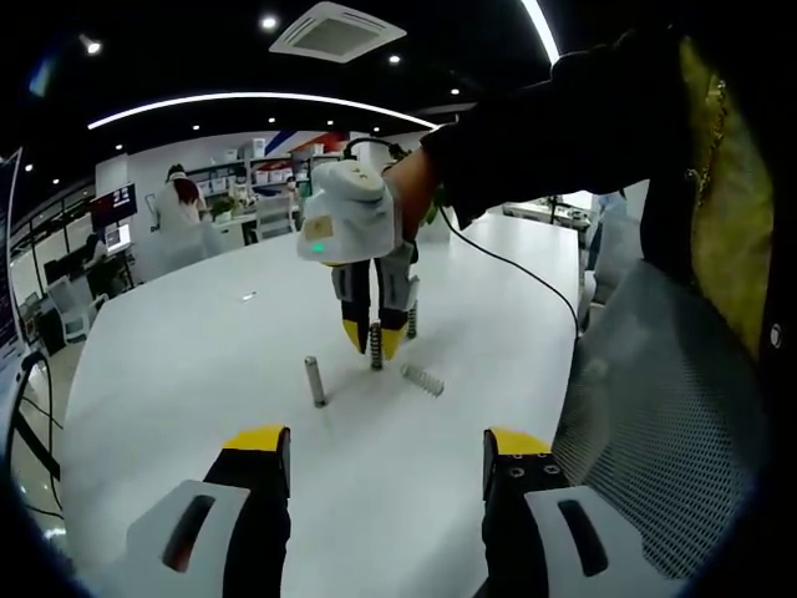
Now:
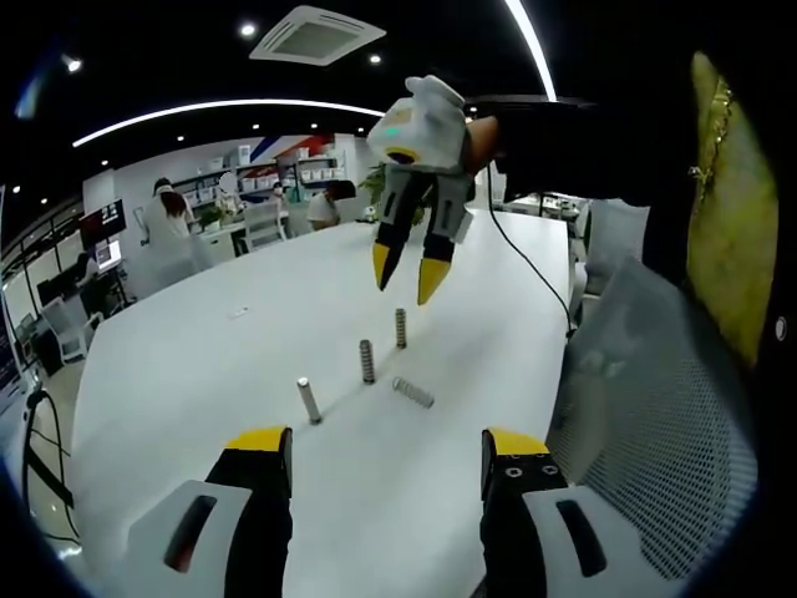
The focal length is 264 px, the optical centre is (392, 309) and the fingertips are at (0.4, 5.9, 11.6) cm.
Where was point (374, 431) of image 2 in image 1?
[380, 417]
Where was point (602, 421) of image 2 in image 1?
[609, 421]
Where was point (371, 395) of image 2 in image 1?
[379, 380]
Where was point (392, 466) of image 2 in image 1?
[398, 452]
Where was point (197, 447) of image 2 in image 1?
[195, 427]
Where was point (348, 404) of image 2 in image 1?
[354, 388]
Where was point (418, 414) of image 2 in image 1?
[427, 401]
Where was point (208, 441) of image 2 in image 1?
[208, 422]
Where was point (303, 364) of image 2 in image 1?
[309, 347]
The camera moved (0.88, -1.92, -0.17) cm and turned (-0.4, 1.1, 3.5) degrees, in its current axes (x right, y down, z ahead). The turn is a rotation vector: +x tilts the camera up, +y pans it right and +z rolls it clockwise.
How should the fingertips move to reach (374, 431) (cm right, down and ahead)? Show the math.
Same point in image 1: (380, 417)
Lens distortion: too large to triangulate
Depth ≈ 24.8 cm
Right of the camera ≈ -1.9 cm
Down from the camera ≈ 12.4 cm
Offset = (right, down, depth) - fingertips = (-1.9, 12.4, 24.8) - (0.4, 5.9, 11.6) = (-2.3, 6.5, 13.2) cm
Between the fingers? no
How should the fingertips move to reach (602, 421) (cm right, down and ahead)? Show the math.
Same point in image 1: (609, 421)
Lens distortion: too large to triangulate
Depth ≈ 19.0 cm
Right of the camera ≈ 21.7 cm
Down from the camera ≈ 11.6 cm
Offset = (right, down, depth) - fingertips = (21.7, 11.6, 19.0) - (0.4, 5.9, 11.6) = (21.3, 5.7, 7.4) cm
Between the fingers? no
